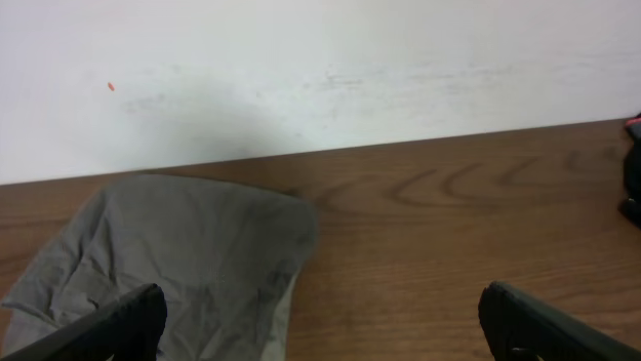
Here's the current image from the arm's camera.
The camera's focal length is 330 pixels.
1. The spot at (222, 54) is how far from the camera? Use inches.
16.1 in.
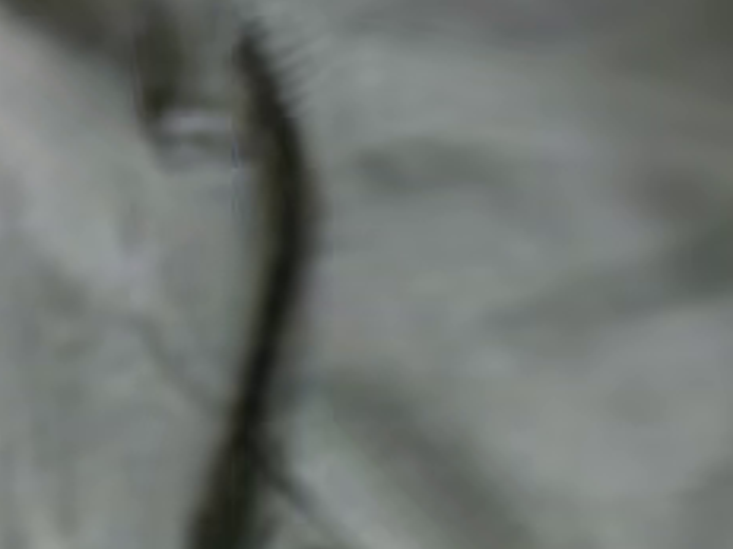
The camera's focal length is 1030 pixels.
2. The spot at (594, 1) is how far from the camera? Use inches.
7.5 in.
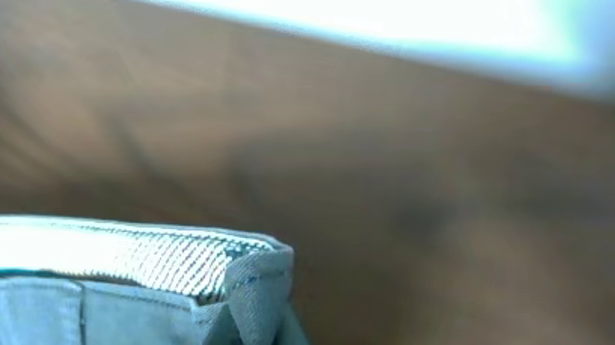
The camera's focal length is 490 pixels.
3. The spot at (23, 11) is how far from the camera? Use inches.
13.5 in.
